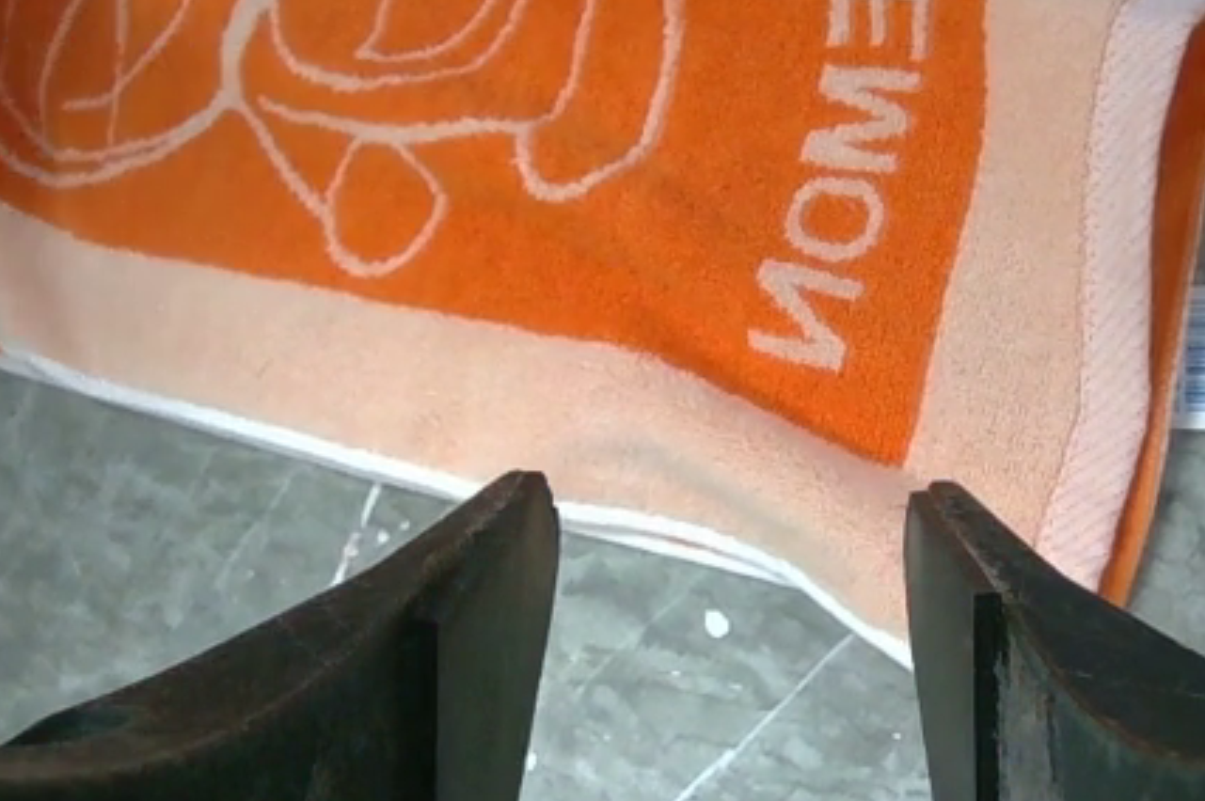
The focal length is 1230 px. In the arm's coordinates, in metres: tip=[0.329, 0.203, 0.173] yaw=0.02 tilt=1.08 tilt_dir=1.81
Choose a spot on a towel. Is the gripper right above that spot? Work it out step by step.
Towel: pixel (689, 218)
Spot straight below the gripper: (1001, 533)
Offset right in the image ≈ -0.078 m
Offset up in the image ≈ 0.083 m
Image right, in the arm's axes = (cos(yaw), sin(yaw)) = (cos(0.02), sin(0.02)) = (1.000, 0.020)
Image up, in the arm's axes = (-sin(yaw), cos(yaw)) = (-0.020, 1.000)
Move = offset right × image right + offset up × image up = -0.078 × (1.000, 0.020) + 0.083 × (-0.020, 1.000) = (-0.080, 0.081) m
New position = tip + move = (0.329, 0.203) + (-0.080, 0.081) = (0.249, 0.284) m
Length of the move = √((-0.080)² + 0.081²) = 0.114 m
Lined up (within 0.02 m)? 0.114 ≥ 0.02, so no
